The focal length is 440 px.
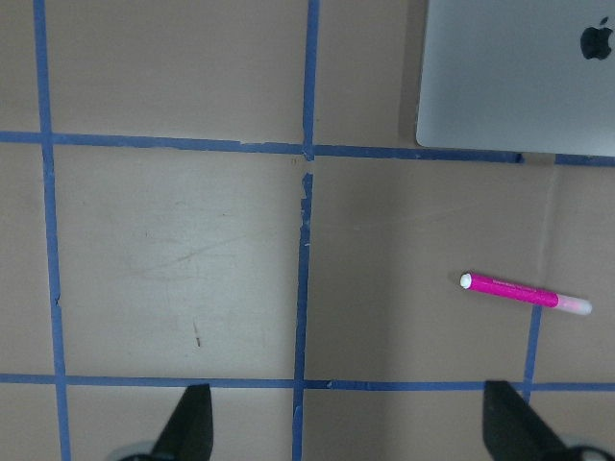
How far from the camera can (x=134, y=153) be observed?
0.411 metres

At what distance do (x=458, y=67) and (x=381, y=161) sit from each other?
0.352ft

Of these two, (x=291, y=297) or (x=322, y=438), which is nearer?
(x=291, y=297)

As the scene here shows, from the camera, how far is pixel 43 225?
1.379ft

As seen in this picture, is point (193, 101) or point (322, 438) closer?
point (193, 101)

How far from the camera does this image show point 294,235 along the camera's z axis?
43.1 centimetres

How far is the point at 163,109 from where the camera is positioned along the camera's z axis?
1.328 feet

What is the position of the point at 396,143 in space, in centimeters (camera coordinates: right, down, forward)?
(8.0, -8.1, 41.8)

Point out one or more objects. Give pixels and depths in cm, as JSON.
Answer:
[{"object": "notebook", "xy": [519, 78], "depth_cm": 40.2}, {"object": "pen", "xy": [526, 293], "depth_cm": 44.1}]

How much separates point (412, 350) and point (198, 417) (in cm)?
36.3

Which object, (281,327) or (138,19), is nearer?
(138,19)

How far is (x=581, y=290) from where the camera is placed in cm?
45.3

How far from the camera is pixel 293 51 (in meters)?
0.399

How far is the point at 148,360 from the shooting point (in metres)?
0.450

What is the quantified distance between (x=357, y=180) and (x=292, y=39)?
139mm

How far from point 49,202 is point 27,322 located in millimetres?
124

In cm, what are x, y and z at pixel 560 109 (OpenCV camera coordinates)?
(23.0, -11.2, 40.9)

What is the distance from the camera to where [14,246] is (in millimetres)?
423
